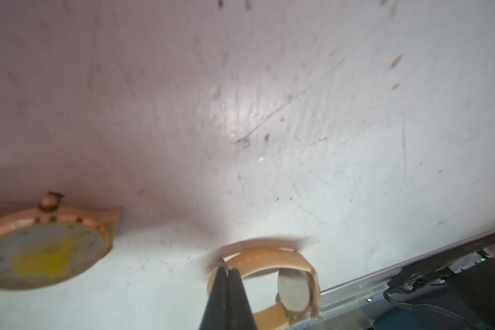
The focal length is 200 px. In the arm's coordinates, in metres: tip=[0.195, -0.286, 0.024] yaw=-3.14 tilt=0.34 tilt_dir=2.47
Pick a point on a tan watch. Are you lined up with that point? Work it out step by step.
Tan watch: at (43, 243)
Going straight down, the gripper lands at: (217, 250)
Gap right in the image ≈ -0.053 m
Gap up in the image ≈ 0.050 m
Image right, in the arm's axes = (cos(yaw), sin(yaw)) = (cos(-3.14), sin(-3.14)) = (-1.000, -0.002)
Image up, in the arm's axes = (-sin(yaw), cos(yaw)) = (0.002, -1.000)
Move = gap right * image right + gap up * image up = -0.053 * (-1.000, -0.002) + 0.050 * (0.002, -1.000) = (0.053, -0.050) m
Goal = tip + move = (0.195, -0.286) + (0.053, -0.050) = (0.248, -0.336) m
Length of the move = sqrt(0.053^2 + (-0.050)^2) = 0.073 m
Lined up (within 0.02 m)? 0.073 >= 0.02, so no
